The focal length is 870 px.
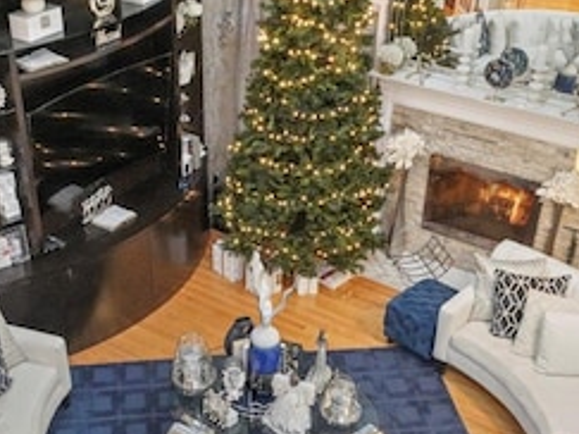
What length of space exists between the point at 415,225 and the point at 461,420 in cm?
234

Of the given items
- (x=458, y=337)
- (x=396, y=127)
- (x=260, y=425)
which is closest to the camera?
(x=260, y=425)

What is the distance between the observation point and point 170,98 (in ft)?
24.2

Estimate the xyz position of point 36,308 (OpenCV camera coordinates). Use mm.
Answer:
(-1899, 690, 6368)

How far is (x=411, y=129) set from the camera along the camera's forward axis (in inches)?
302

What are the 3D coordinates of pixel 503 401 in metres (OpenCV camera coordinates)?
(1.51, 1.32, 6.18)

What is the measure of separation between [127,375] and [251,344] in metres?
1.39

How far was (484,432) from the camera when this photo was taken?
614 cm

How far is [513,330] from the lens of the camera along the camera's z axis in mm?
6292

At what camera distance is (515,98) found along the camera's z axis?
7048 millimetres

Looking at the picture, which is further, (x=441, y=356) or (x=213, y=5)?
(x=213, y=5)

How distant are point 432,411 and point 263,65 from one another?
297cm

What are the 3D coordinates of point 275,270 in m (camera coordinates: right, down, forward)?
(-0.13, 0.47, 7.46)

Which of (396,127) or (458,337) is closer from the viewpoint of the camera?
(458,337)

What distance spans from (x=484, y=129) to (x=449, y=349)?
1.91 meters

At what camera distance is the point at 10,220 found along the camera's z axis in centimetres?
627

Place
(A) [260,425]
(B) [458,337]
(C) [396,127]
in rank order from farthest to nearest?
(C) [396,127], (B) [458,337], (A) [260,425]

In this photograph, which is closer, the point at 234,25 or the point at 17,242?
the point at 17,242

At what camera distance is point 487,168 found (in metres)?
7.48

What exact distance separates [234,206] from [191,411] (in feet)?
7.37

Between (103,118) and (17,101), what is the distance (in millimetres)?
1067

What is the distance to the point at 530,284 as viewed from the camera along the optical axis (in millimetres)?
6277

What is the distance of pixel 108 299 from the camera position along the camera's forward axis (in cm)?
678
